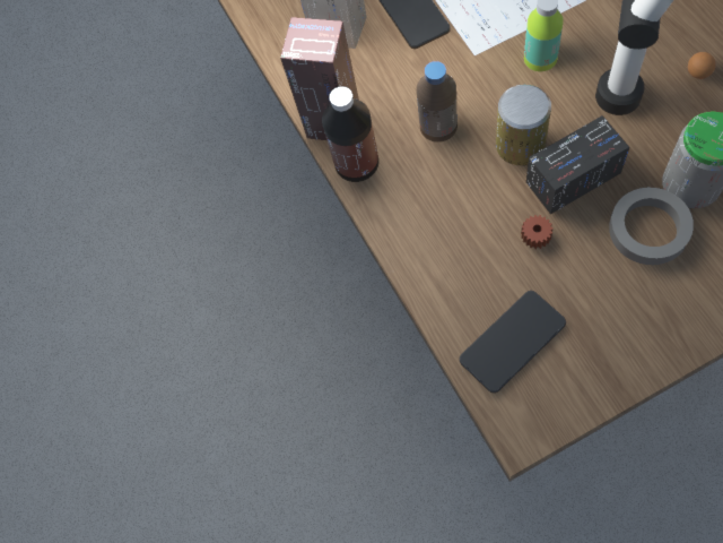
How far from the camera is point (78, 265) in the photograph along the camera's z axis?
213.4 cm

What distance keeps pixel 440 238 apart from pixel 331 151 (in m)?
0.204

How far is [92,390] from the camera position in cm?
199.8

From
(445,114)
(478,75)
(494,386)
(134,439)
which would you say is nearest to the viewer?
(494,386)

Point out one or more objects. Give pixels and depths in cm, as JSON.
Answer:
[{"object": "ball", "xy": [702, 65], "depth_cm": 125.5}, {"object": "bottle", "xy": [437, 103], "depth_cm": 120.5}, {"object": "phone", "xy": [512, 341], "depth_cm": 115.5}]

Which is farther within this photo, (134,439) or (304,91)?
(134,439)

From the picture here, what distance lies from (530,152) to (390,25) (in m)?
0.350

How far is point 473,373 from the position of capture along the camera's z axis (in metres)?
1.144

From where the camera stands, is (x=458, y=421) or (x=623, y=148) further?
(x=458, y=421)

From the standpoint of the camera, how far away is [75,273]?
2.126 m

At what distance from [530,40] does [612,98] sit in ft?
0.499

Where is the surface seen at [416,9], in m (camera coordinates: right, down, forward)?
(0.091, -0.433, 1.391)

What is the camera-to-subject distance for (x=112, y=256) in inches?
83.94

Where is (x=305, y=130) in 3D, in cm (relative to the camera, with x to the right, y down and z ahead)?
(-8.7, -21.9, 130.6)

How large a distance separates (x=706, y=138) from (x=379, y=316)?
101.7 cm

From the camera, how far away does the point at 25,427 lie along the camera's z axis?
1.983m

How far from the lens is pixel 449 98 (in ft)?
3.956

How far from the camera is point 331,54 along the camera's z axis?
1.131 meters
